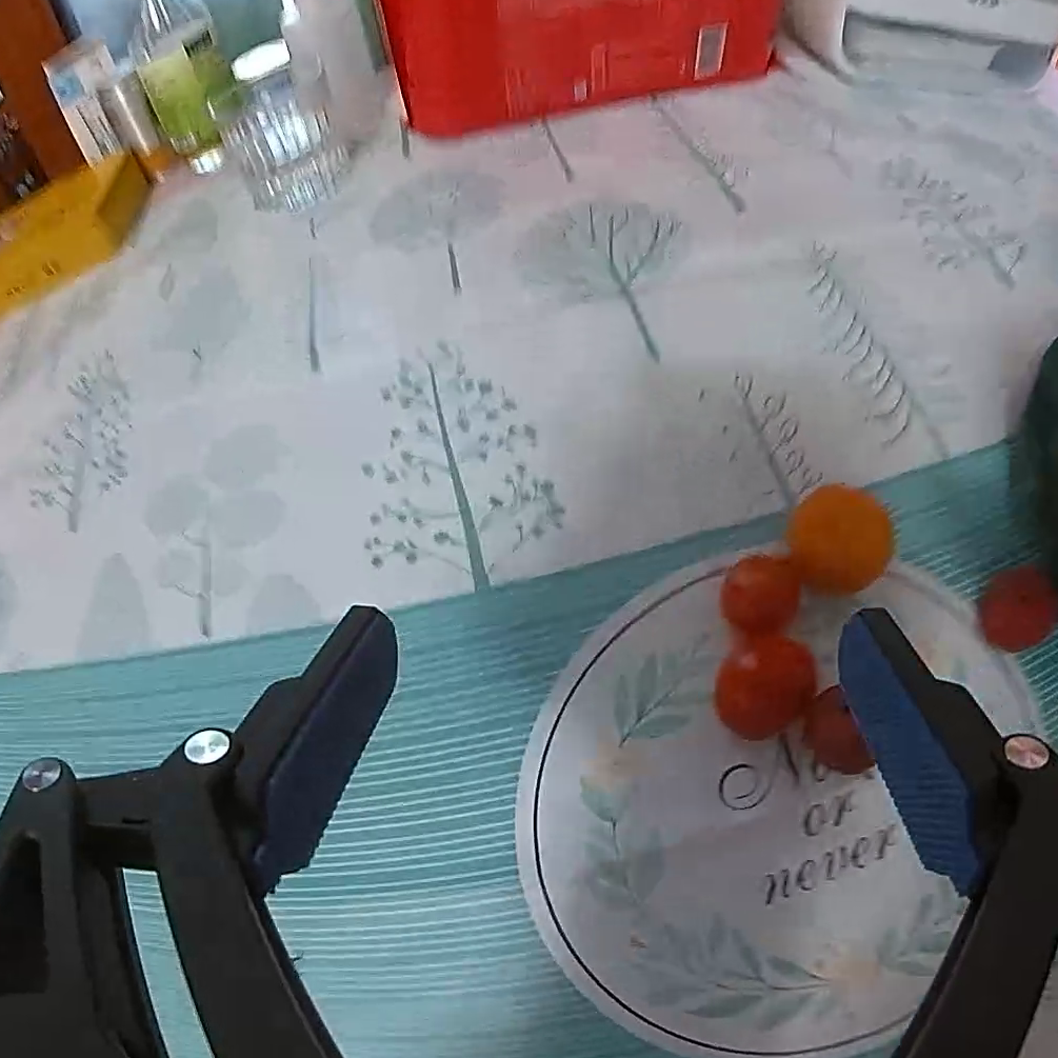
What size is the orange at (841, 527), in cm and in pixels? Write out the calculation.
True span ~ 3.9 cm
Endpoints: (841, 485), (841, 593)
Apparent span = 593 - 485 = 108 px
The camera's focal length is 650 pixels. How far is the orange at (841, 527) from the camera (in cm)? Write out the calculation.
Distance from the camera = focal length * true span / apparent span = 650 * 3.9 / 108 = 23.5 cm
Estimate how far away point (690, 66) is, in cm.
41.5
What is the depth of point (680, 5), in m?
0.363
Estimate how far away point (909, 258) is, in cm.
33.6
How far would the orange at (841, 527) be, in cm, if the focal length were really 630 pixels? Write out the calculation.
Distance from the camera = focal length * true span / apparent span = 630 * 3.9 / 108 = 22.8 cm
